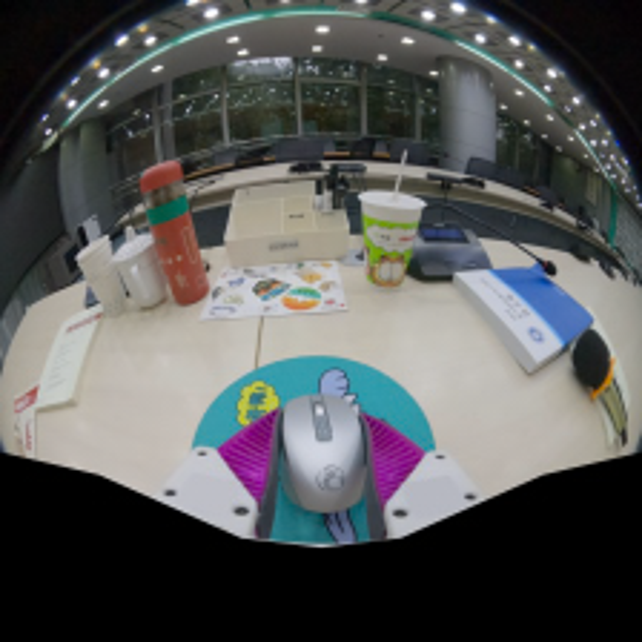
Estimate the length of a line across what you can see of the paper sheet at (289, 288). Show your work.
True size ≈ 20.6 cm
Edges: (211, 293), (340, 285)
Size in the image = √((340 - 211)² + (293 - 285)²) = 129 px
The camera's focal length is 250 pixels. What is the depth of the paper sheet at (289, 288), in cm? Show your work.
Distance from the camera = focal length × true size / size in the image = 250 × 20.6 / 129 = 39.9 cm
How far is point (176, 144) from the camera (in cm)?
328.2
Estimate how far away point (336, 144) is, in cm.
413.9
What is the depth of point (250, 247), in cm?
41.8
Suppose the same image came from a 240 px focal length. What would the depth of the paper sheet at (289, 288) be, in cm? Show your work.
Distance from the camera = focal length × true size / size in the image = 240 × 20.6 / 129 = 38.3 cm
